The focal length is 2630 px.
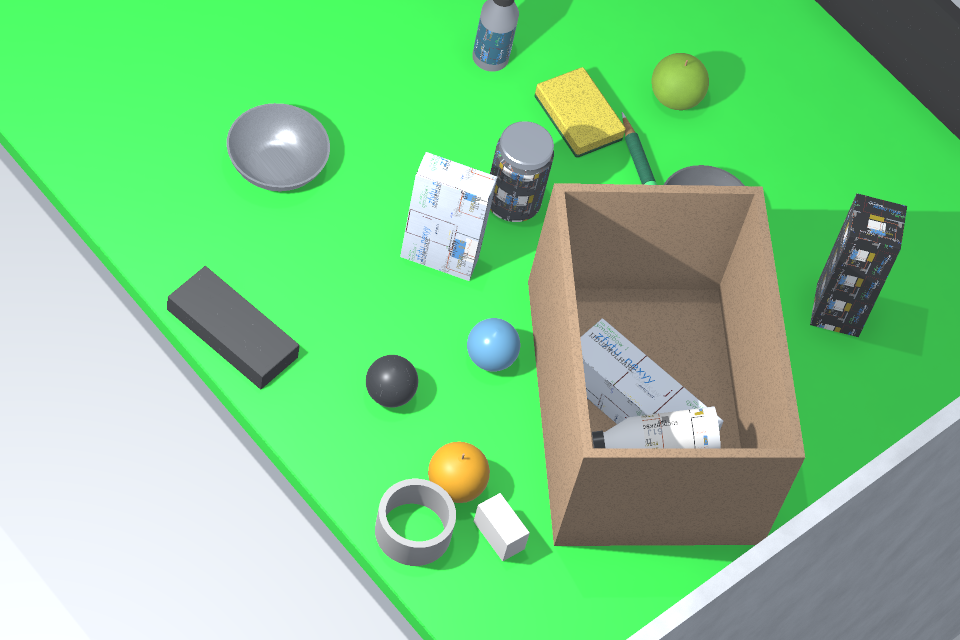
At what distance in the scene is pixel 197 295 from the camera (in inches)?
128.20

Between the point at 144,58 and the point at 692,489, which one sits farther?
the point at 144,58

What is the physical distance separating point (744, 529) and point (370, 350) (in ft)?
1.696

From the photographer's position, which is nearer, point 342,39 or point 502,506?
point 502,506

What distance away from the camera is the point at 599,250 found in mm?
3299

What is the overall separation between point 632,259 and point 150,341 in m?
1.055

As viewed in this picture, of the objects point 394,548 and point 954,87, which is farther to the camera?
point 954,87

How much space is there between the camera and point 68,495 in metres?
3.936

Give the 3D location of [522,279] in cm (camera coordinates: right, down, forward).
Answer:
(5.5, -5.2, 337.1)

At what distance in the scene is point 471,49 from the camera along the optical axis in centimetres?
356.0

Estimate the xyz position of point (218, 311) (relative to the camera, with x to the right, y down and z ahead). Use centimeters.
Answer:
(-32.3, -1.1, 324.8)

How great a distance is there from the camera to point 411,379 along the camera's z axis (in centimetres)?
320.6

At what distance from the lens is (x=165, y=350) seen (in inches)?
161.11

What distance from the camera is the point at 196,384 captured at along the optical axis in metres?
4.067

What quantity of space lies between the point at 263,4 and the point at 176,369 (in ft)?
2.452

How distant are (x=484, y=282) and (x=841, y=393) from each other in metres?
0.476

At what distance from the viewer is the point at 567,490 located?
10.119 ft

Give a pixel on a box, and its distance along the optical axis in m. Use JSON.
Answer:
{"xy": [858, 265], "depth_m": 3.263}
